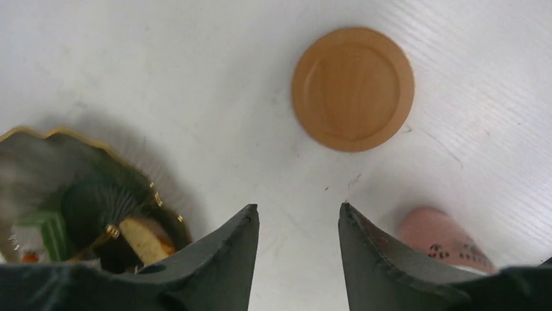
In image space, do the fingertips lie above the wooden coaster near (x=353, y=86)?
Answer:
No.
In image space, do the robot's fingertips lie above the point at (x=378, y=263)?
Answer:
Yes.
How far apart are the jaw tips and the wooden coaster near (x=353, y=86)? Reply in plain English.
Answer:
Straight-line range from the fingertips to the wooden coaster: 11.9 cm.
